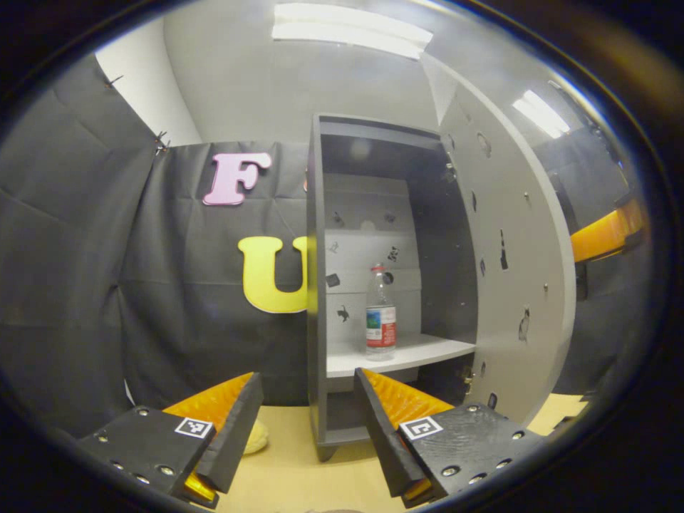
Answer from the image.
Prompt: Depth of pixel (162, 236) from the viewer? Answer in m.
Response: 0.686

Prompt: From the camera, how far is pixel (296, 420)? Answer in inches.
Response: 23.9

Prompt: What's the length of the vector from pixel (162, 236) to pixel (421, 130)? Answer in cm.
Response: 100.7

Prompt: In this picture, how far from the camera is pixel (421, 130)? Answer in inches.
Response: 21.9

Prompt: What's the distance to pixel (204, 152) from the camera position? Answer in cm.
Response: 86.7

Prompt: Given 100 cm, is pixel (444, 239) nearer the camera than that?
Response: yes

